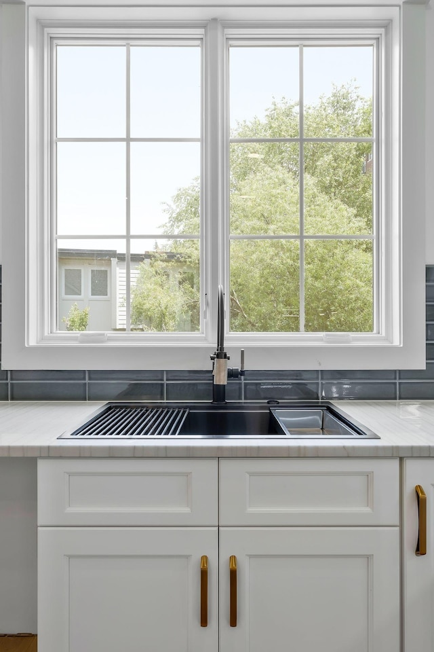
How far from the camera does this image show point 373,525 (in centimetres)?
134

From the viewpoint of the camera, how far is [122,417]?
1.69m

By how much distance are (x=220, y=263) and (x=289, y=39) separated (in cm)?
105

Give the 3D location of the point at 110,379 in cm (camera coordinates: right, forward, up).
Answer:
(-46, 195, -23)

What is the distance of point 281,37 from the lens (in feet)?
6.59

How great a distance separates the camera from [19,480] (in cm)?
164

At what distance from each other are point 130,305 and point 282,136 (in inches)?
40.4

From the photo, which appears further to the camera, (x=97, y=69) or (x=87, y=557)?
(x=97, y=69)

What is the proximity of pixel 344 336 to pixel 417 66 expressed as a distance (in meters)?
1.18

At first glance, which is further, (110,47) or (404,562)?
(110,47)

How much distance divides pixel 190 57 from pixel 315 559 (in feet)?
6.78

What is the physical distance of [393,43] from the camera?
1967 millimetres

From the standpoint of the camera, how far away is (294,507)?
1.34 meters

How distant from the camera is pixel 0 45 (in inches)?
74.9

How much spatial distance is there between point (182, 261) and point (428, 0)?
1496 millimetres

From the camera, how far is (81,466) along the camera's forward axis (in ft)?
4.40

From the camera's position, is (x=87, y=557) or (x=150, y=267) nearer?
(x=87, y=557)

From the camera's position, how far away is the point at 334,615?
1334 millimetres

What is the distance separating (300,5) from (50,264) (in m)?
1.54

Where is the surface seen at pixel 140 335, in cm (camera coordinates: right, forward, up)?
(-35, 203, -4)

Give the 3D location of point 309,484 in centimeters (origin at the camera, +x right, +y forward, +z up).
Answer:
(28, 135, -47)
